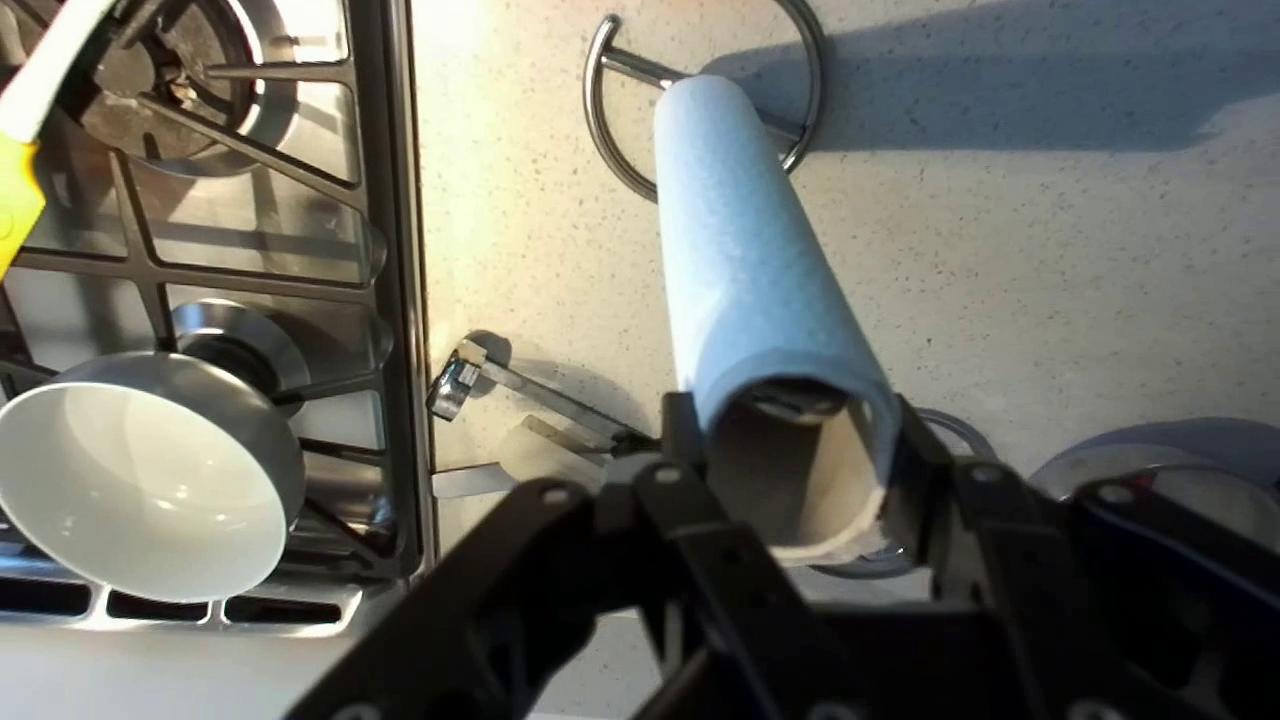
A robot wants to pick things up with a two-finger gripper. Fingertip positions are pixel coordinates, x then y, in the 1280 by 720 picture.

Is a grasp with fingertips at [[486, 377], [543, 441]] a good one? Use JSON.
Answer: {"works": false, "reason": "finger_hits_object"}

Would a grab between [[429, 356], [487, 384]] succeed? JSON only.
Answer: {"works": true}

